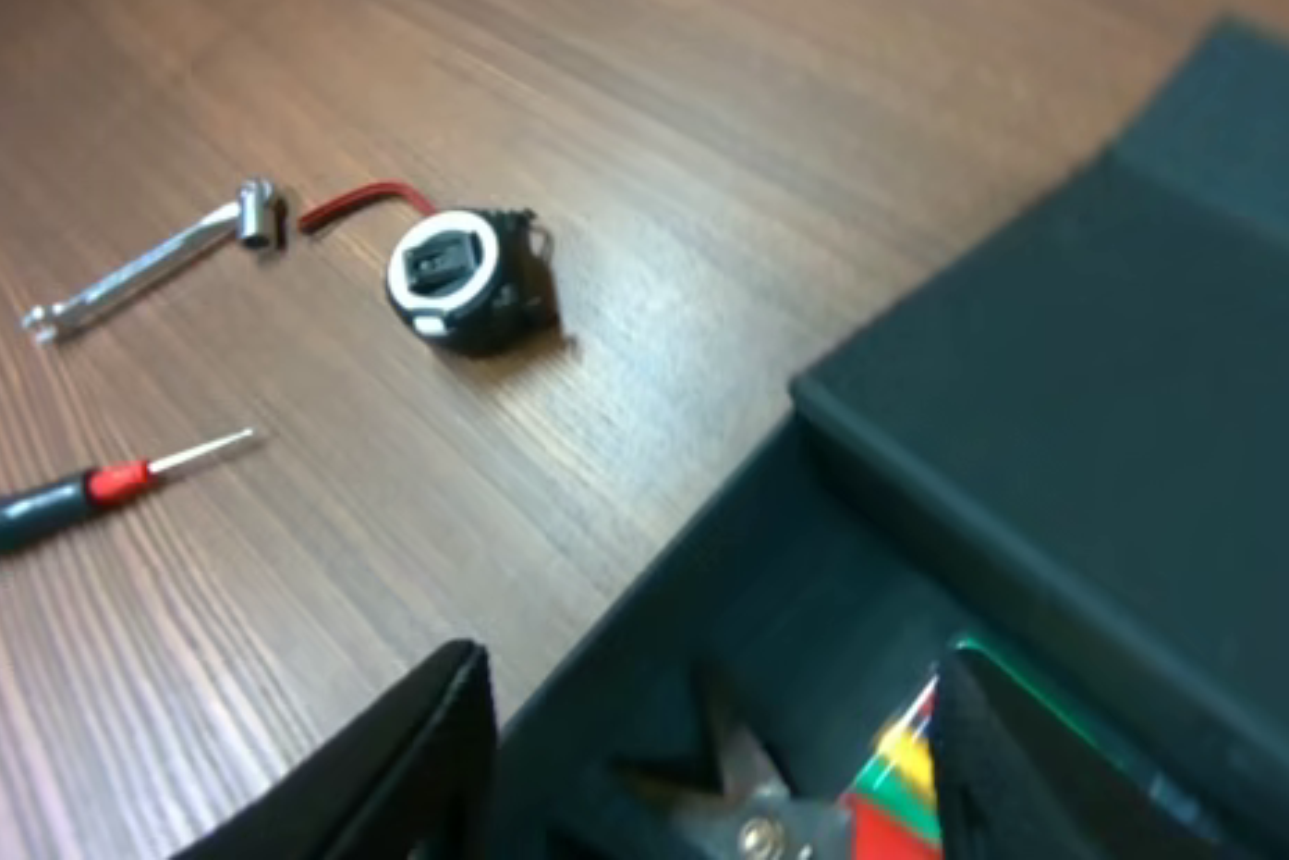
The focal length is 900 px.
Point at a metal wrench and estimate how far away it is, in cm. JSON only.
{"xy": [245, 217], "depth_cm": 40.4}
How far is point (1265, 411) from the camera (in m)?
0.245
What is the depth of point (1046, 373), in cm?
24.5
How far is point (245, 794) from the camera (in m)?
0.309
